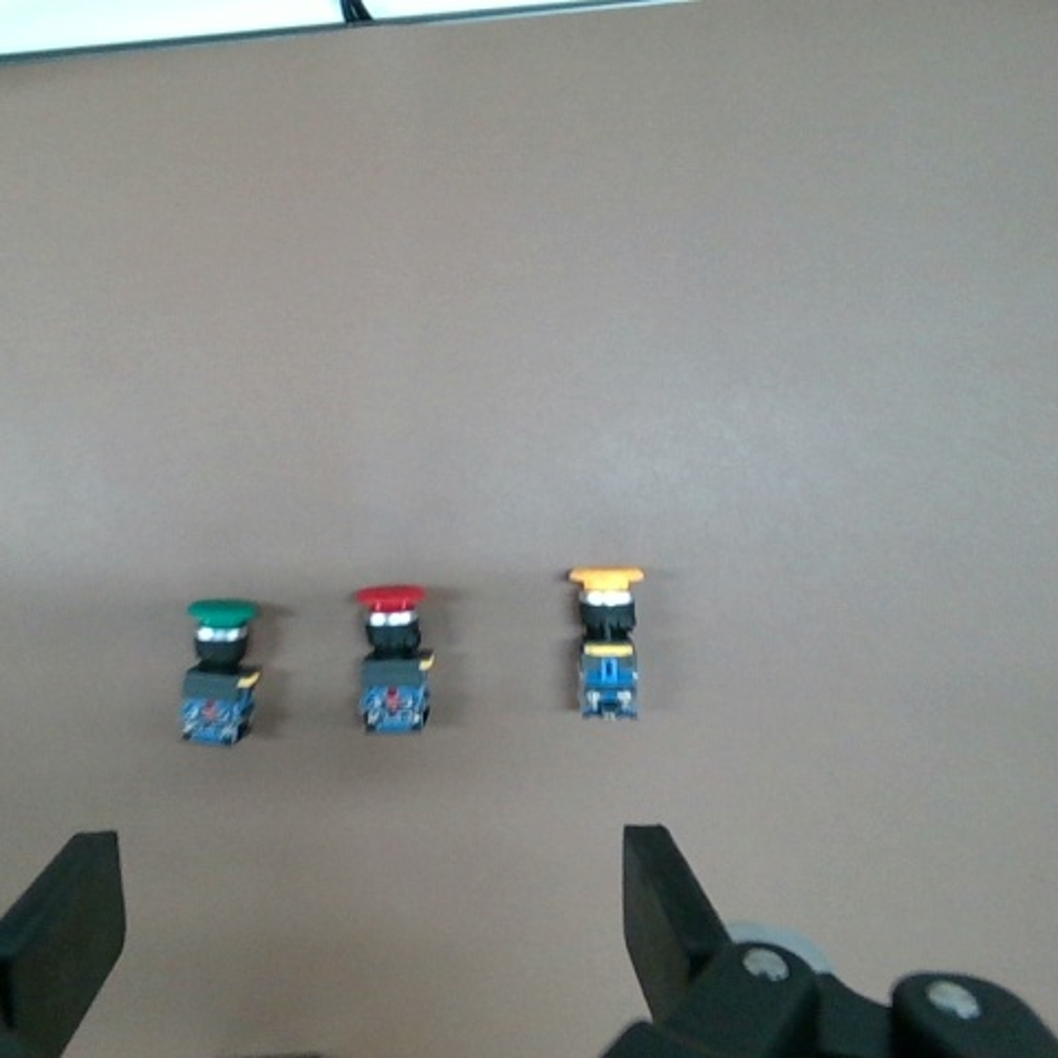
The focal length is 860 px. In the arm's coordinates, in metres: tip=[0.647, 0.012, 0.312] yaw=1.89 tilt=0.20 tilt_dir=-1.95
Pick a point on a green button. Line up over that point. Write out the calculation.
Green button: pixel (221, 662)
Where the gripper would land: (489, 643)
Error right in the picture ≈ -0.147 m
Error up in the picture ≈ -0.008 m
Picture right, in the arm's axes = (cos(yaw), sin(yaw)) = (cos(1.89), sin(1.89)) = (-0.314, 0.949)
Picture up, in the arm's axes = (-sin(yaw), cos(yaw)) = (-0.949, -0.314)
Move = error right · picture right + error up · picture up = -0.147 · (-0.314, 0.949) + (-0.008) · (-0.949, -0.314) = (0.054, -0.137) m
Goal = tip + move = (0.647, 0.012) + (0.054, -0.137) = (0.701, -0.125) m
Length of the move = √(0.054² + (-0.137)²) = 0.147 m
Lined up to begin with (within 0.02 m)? 0.147 ≥ 0.02, so no
